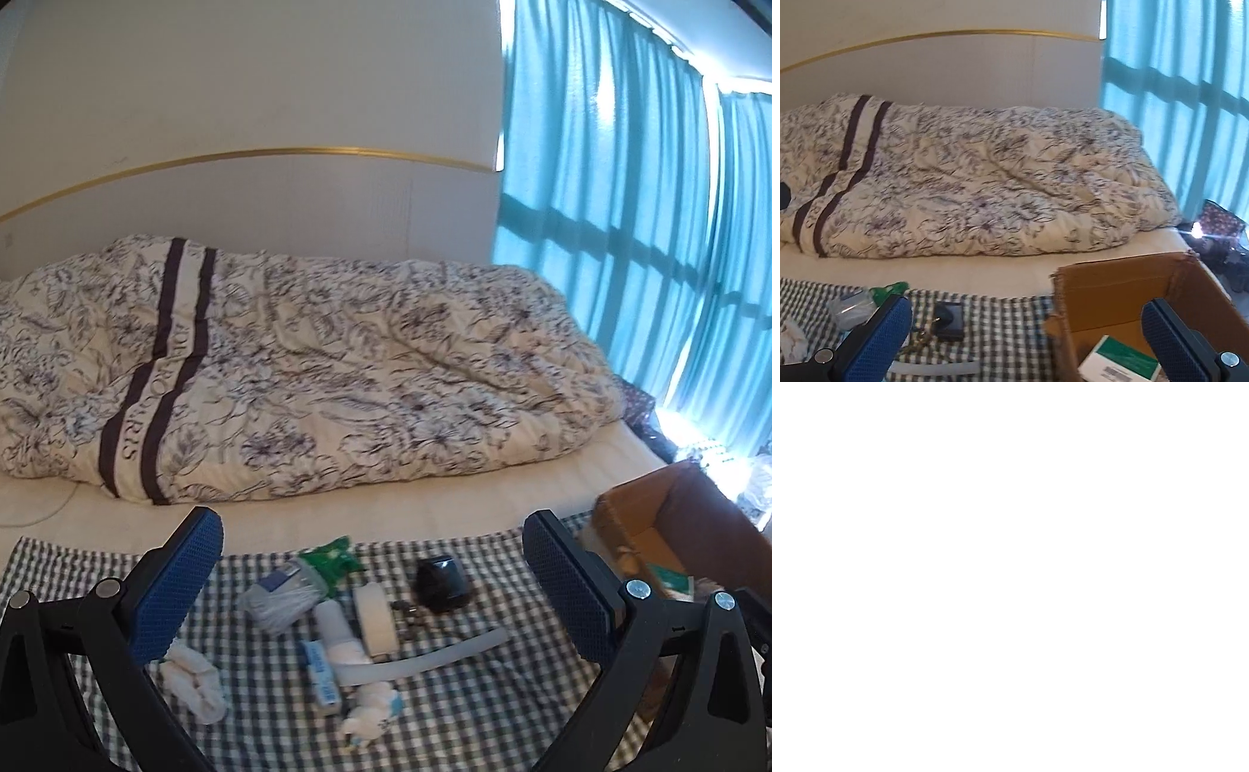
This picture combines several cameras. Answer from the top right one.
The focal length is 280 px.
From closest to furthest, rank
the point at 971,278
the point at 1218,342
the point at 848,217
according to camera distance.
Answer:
the point at 1218,342 → the point at 971,278 → the point at 848,217

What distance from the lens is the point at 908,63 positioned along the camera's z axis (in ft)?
3.747

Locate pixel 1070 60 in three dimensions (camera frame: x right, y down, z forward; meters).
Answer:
(0.250, -0.606, 1.170)

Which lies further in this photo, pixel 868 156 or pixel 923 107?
pixel 923 107

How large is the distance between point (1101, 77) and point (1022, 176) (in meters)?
0.856

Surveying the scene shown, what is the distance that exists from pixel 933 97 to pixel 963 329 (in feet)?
3.577

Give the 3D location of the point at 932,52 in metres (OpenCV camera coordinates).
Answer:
(-0.380, -0.641, 1.136)

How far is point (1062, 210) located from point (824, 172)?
0.774 m

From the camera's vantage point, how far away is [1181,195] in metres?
1.577

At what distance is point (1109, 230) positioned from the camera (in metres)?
0.573

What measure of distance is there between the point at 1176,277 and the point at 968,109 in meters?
0.857

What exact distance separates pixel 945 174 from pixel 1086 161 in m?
0.413

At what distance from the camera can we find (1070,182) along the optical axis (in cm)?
69.0

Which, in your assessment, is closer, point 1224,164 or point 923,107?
point 923,107

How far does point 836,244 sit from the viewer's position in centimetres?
57.6

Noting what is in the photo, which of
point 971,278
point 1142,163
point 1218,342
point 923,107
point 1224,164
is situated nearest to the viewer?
point 1218,342

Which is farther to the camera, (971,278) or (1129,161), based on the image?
(1129,161)

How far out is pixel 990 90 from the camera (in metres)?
1.221

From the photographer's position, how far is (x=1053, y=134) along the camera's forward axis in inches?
31.81

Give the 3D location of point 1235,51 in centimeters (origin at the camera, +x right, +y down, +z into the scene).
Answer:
(132.1, -90.4, 112.9)

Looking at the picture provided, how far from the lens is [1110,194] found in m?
0.621

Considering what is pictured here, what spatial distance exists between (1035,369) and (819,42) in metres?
1.687

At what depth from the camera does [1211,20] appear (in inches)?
42.20
